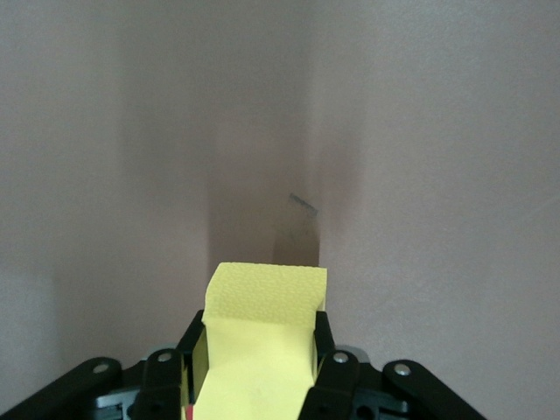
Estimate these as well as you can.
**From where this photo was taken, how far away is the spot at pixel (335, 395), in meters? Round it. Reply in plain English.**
In camera coordinates, the spot at pixel (335, 395) has a depth of 0.09 m.

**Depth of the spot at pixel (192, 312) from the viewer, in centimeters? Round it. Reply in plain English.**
Along the camera's viewing axis, the spot at pixel (192, 312) is 23 cm out.

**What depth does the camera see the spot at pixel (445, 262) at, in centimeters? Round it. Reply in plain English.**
The camera is separated from the spot at pixel (445, 262) by 20 cm.

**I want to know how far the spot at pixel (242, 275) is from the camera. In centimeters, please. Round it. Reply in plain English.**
Measured from the camera, the spot at pixel (242, 275) is 18 cm away.

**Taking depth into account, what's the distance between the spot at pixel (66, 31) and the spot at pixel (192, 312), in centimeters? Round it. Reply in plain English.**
In the real scene, the spot at pixel (66, 31) and the spot at pixel (192, 312) are separated by 19 cm, point to point.

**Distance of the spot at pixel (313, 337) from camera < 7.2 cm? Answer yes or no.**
no

